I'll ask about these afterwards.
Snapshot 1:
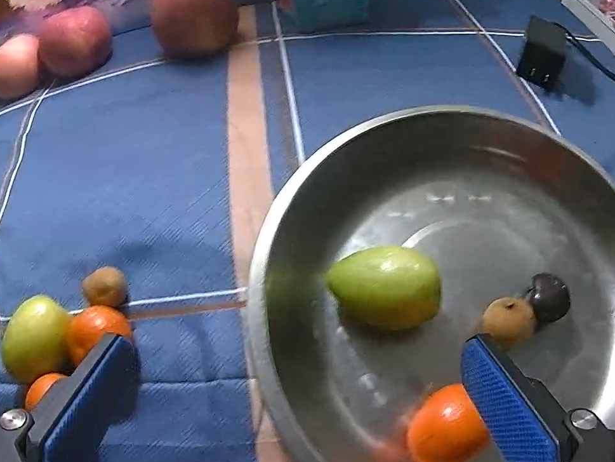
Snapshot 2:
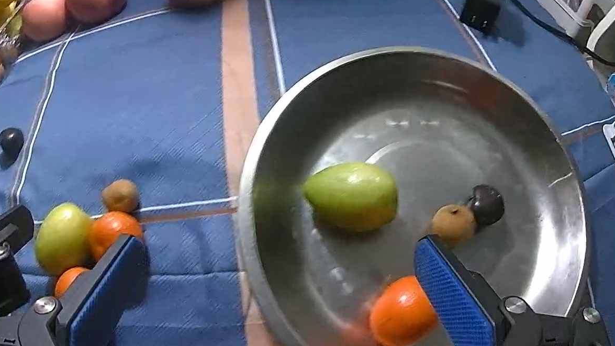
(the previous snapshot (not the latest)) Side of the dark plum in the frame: right.
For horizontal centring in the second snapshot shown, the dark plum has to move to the left.
